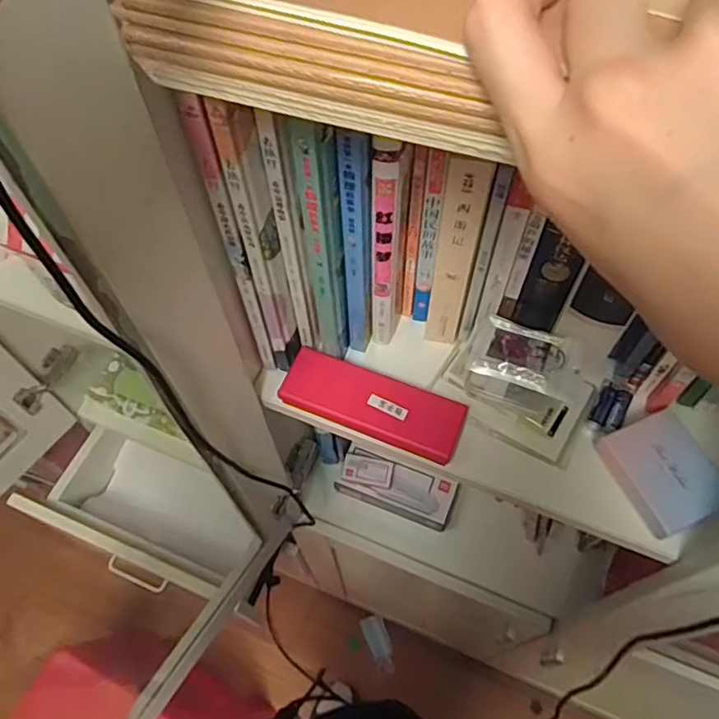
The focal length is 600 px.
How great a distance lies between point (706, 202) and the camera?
12.2 cm

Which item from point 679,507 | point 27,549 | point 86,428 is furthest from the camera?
point 27,549

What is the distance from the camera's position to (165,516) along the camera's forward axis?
1.163m

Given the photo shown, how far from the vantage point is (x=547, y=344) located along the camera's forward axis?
51.8 cm

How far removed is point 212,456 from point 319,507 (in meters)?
0.387

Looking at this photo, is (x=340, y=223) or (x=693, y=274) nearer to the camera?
(x=693, y=274)

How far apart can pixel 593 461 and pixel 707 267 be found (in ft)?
1.466

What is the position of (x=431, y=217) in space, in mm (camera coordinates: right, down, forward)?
(57, -111, 472)

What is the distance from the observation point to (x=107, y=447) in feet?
3.305

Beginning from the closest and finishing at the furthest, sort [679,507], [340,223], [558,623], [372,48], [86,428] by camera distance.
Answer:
1. [372,48]
2. [340,223]
3. [679,507]
4. [558,623]
5. [86,428]

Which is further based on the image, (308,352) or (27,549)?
(27,549)

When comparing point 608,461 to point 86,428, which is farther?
point 86,428

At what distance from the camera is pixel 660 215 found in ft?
0.419

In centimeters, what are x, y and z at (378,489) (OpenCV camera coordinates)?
(2.6, 18.2, 84.7)

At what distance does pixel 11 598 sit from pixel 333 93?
1.473 m

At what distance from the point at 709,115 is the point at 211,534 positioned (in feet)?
3.978

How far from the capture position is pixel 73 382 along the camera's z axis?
0.962 m

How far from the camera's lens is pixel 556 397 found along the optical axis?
52.0 cm

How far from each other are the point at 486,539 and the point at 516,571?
0.069 meters

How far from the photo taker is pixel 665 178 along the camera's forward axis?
12.4 cm

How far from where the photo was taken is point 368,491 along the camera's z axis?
0.851m

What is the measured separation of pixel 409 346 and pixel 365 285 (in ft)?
0.370

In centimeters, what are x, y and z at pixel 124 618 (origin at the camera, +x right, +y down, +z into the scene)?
(-53.6, 59.1, 137.4)
